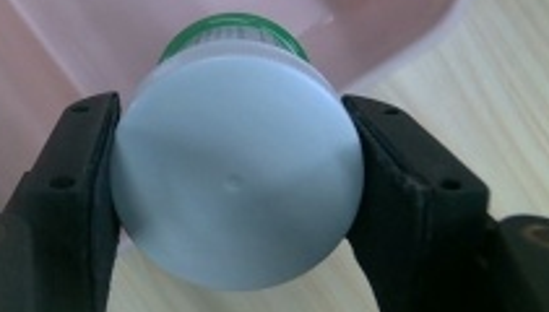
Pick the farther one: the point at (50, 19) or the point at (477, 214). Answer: The point at (50, 19).
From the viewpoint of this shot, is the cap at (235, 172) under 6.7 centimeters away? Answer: No.
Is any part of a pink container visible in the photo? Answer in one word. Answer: Yes
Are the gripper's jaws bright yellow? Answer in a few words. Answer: No, they are black.
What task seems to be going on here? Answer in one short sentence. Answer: A gripper is holding a round-capped container, seemingly to pick it up or put it down.
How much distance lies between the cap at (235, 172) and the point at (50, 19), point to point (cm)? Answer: 22.6 centimeters.
